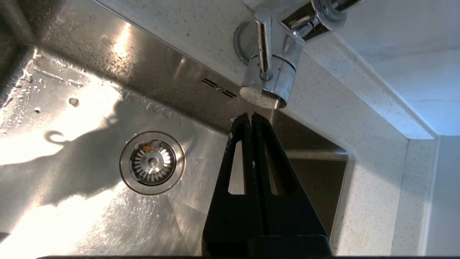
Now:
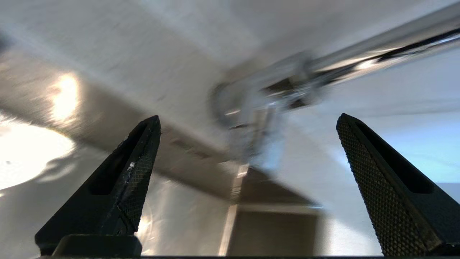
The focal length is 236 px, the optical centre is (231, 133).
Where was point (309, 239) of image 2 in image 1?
[334, 182]
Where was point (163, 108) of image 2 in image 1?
[192, 43]
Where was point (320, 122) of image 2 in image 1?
[351, 63]
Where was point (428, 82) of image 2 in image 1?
out of view
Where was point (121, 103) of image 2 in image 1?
[153, 39]
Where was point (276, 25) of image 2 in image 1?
out of view
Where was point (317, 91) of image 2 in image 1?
[335, 16]
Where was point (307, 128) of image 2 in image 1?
[338, 71]
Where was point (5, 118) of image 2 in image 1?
[66, 65]
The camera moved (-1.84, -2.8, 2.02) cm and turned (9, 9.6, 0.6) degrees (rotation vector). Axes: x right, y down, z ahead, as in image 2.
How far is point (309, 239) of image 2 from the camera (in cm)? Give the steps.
Same point in image 1: (334, 182)
Lens distortion: small
Without the rotation = (334, 182) rotated by (-9, -9.6, -0.6) degrees = (294, 217)
Parallax in y = 217 − 239 = -22 px
Pixels from centre = 217 − 133 = 84 px
Depth = (focal length × move down − pixels from centre × move ahead) ÷ parallax = (236 × (-2.8) − 84 × 2.02) ÷ (-22) = (-660.8 − 169.68) ÷ (-22) = -830.48 ÷ (-22) = 37.7 cm
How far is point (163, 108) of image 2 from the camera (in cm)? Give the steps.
Same point in image 1: (192, 43)
Lens distortion: small
Without the rotation = (192, 43) rotated by (-9, -9.6, -0.6) degrees = (152, 81)
Parallax in y = 81 − 108 = -27 px
Pixels from centre = 81 − 133 = -52 px
Depth = (focal length × move down − pixels from centre × move ahead) ÷ parallax = (236 × (-2.8) − (-52) × 2.02) ÷ (-27) = (-660.8 − (-105.04)) ÷ (-27) = -555.76 ÷ (-27) = 20.6 cm
